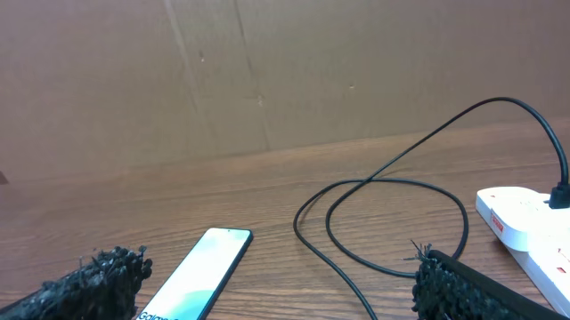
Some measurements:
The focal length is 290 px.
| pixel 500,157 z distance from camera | 44.4cm |
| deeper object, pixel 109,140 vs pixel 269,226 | pixel 109,140 |
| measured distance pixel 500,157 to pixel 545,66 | 21.5cm |
